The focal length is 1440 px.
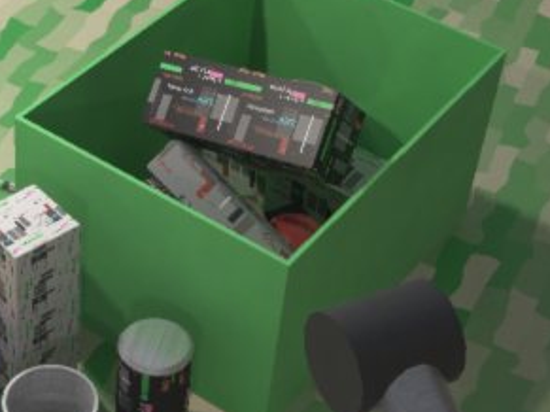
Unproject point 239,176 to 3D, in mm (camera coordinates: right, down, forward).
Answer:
(-39, -32, 1572)

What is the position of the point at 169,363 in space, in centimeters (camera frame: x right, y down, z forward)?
(-9.0, 13.5, 122.9)

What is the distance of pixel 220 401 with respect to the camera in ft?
4.425

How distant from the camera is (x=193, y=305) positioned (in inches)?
50.93

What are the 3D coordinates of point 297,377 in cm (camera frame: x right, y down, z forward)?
(2.1, 16.0, 135.0)

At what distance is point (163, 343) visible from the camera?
4.088ft

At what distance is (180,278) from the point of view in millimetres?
1284

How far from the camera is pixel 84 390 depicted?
4.094ft

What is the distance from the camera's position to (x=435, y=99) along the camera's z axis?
1534 mm

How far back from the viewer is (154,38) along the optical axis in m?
1.446

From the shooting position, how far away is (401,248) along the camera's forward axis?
1452mm

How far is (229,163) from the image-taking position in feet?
5.144
